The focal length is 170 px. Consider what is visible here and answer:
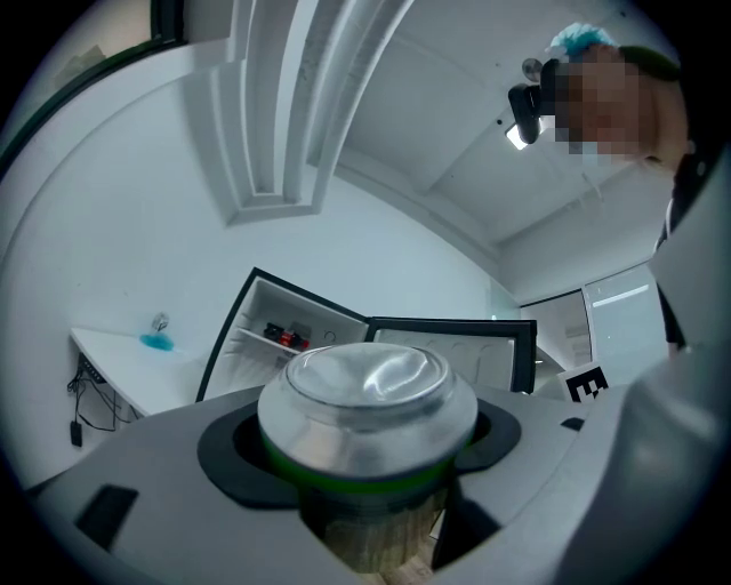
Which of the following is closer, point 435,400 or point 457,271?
point 435,400

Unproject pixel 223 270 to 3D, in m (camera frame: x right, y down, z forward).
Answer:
(-0.815, -0.141, 0.827)

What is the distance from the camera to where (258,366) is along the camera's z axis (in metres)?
0.558

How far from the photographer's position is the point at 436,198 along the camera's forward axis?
6.591 feet

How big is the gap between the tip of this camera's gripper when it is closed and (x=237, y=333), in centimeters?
49.9

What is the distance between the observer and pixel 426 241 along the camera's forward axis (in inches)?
61.92

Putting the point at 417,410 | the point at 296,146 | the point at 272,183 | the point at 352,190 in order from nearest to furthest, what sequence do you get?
the point at 417,410, the point at 296,146, the point at 272,183, the point at 352,190

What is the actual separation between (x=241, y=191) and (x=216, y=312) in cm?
80.5

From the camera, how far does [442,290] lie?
144.8cm

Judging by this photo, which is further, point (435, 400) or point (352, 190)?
point (352, 190)

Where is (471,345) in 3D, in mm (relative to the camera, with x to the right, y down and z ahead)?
(218, 105, 313)

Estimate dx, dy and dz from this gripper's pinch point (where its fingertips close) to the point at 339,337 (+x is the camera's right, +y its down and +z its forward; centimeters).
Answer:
(-11.2, 12.6, 59.2)

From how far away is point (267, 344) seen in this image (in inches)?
23.27

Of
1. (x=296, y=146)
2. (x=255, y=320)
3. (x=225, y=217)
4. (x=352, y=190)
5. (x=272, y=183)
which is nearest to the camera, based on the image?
(x=255, y=320)

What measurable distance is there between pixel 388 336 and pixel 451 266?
1465 mm

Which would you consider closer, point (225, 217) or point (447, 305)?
point (225, 217)

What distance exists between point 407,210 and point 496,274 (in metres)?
1.606

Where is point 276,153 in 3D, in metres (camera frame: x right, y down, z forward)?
(-0.561, -0.904, 0.849)

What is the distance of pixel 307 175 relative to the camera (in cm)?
127.4

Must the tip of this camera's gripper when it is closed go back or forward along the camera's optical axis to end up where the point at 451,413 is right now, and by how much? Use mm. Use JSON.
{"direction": "back", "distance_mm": 48}

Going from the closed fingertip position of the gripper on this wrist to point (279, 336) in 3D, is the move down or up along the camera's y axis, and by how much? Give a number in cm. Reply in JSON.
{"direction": "down", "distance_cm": 8.6}

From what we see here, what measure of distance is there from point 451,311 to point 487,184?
5.661ft

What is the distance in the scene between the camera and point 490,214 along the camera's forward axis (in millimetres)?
2033

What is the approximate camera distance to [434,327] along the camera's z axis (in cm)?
38.2

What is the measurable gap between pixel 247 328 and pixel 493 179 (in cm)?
271.0

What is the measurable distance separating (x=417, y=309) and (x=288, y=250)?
1.000 metres

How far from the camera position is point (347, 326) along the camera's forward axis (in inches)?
24.58
